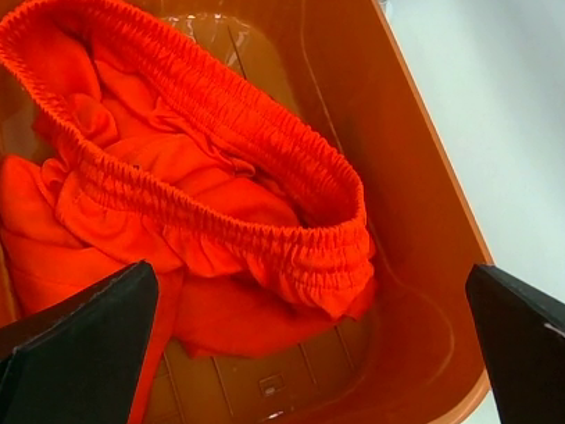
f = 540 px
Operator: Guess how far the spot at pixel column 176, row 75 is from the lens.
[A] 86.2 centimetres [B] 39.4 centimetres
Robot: [B]
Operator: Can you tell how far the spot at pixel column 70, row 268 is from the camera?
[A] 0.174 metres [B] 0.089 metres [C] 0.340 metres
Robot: [C]
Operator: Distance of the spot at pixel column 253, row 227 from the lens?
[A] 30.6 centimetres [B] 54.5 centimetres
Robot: [A]
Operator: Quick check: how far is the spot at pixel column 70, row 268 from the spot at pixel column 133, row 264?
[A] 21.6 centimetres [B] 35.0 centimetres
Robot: [A]
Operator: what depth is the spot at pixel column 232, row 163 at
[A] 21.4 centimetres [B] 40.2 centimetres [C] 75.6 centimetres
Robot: [B]
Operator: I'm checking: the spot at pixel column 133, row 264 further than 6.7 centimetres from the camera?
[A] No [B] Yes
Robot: [B]
